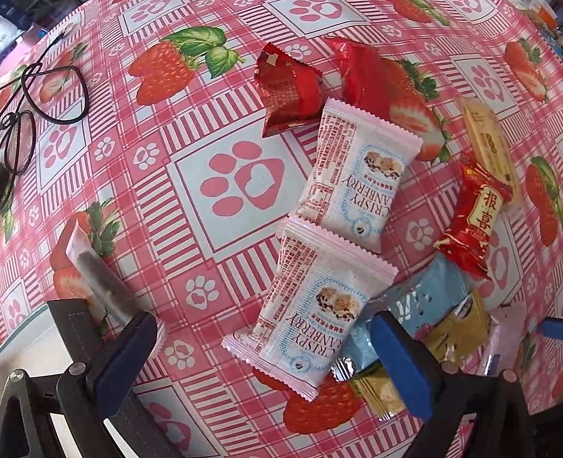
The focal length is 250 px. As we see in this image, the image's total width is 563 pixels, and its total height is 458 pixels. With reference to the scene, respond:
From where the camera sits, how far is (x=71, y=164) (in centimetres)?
22.4

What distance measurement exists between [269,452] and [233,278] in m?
0.179

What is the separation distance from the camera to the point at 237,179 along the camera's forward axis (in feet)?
0.695

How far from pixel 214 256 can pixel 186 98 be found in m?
0.167

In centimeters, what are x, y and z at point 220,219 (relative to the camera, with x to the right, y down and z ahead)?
(-5.1, -0.8, 20.8)

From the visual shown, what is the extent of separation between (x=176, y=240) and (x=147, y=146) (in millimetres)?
104

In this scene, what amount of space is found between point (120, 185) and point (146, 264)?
88 millimetres

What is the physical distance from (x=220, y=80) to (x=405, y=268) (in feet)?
0.829

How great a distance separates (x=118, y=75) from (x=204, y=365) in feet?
1.188

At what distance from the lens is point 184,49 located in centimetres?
23.8

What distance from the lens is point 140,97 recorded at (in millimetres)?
230

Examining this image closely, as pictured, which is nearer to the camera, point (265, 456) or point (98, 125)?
point (265, 456)

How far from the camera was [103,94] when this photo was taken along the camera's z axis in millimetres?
238

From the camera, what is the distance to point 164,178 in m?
0.214

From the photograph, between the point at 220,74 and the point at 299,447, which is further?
the point at 220,74

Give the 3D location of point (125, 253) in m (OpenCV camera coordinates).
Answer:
(-0.146, 0.022, 0.206)

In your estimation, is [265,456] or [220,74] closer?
[265,456]

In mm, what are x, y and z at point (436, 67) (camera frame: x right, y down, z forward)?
(194, -199, 219)

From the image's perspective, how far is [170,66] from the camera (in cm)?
23.5

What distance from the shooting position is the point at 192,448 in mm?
176

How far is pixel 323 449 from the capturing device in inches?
6.74
